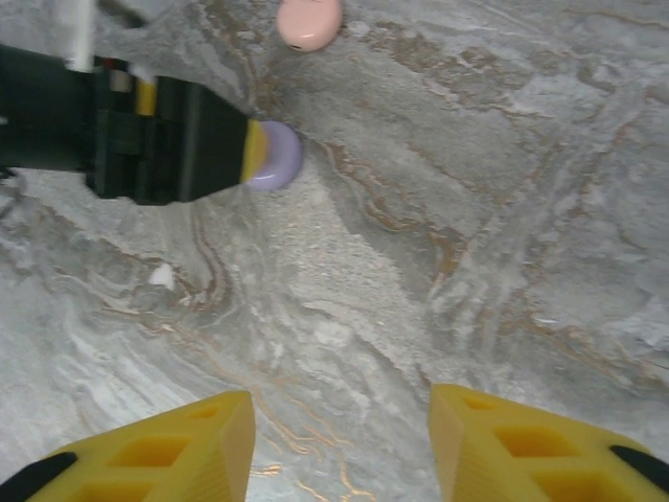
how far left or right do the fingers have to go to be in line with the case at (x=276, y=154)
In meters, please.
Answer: left: 0.042 m
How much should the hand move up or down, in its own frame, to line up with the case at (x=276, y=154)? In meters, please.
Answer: up: 0.011 m
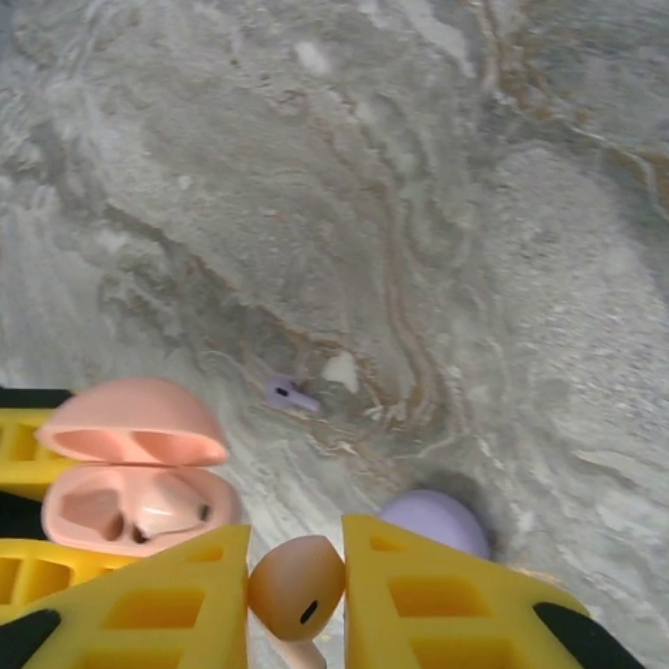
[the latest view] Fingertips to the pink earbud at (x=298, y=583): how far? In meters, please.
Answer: 0.009 m
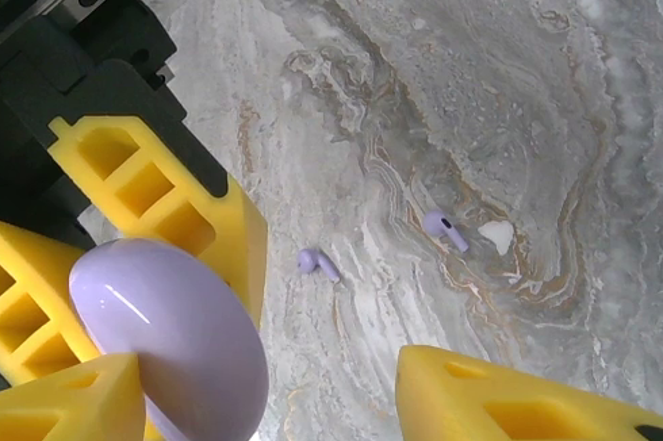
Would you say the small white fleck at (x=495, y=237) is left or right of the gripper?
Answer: right
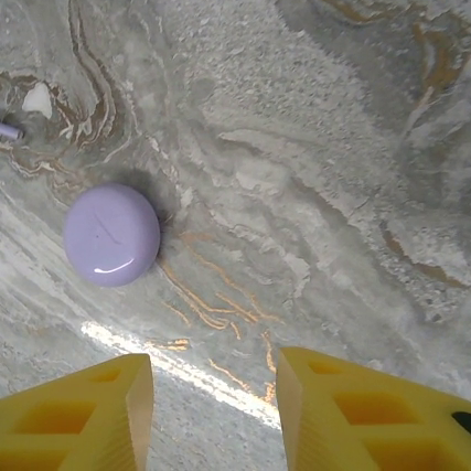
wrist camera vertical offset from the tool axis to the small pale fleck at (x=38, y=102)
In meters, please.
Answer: up: 0.020 m
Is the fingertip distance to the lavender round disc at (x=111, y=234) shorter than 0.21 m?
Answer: yes
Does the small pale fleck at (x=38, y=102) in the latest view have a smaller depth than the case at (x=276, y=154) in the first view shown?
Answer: yes
